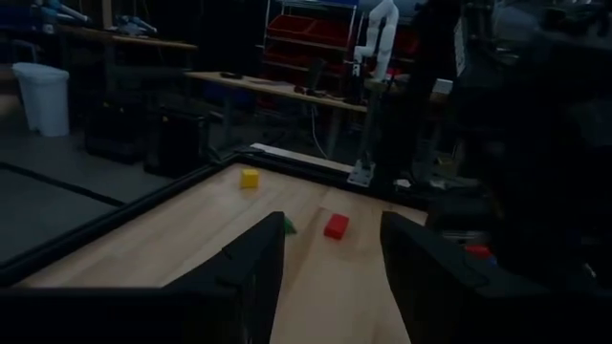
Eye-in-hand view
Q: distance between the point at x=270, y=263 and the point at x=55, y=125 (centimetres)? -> around 379.4 centimetres
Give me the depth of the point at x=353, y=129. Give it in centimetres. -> around 350.3 centimetres
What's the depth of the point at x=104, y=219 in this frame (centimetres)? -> around 44.7 centimetres
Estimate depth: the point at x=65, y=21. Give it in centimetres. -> around 312.6 centimetres
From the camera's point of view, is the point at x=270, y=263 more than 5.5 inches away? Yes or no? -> no
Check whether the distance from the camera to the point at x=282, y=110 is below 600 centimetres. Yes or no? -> yes
